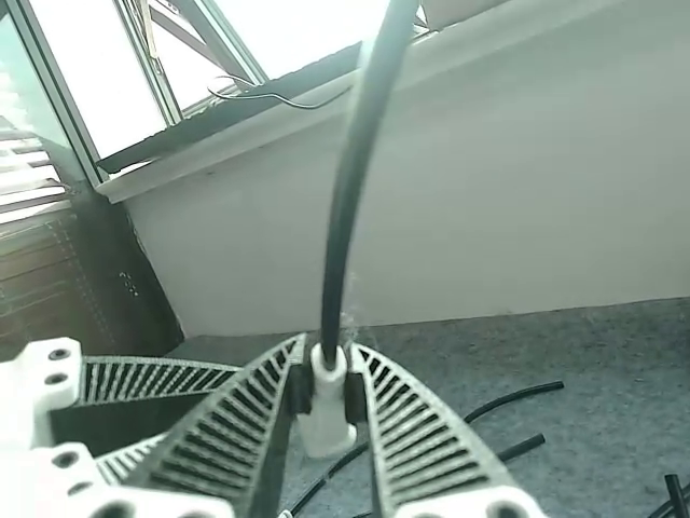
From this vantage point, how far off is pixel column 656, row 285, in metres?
About 0.409 meters
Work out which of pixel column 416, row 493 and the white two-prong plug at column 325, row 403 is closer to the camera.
Pixel column 416, row 493
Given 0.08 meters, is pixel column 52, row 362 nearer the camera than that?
No
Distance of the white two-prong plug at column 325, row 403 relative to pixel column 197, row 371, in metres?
About 0.051 meters
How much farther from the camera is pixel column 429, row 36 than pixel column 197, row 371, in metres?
About 0.251 meters
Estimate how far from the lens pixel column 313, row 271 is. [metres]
About 0.586 meters
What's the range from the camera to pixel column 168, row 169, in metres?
About 0.613 meters
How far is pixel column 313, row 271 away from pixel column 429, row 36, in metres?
About 0.294 meters
